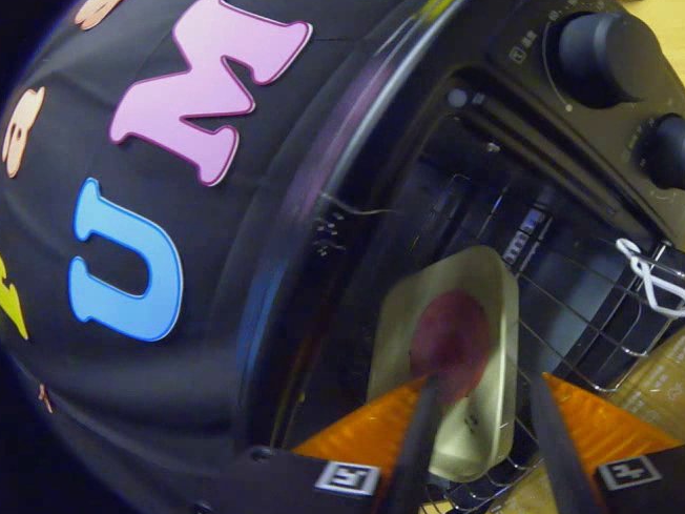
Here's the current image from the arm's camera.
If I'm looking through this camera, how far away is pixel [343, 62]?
539 millimetres
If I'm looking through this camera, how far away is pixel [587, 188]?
96 millimetres
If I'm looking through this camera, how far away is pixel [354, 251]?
88 millimetres
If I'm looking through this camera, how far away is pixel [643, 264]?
103 millimetres
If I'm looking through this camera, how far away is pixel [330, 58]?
534 millimetres
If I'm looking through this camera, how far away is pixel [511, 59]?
68 millimetres
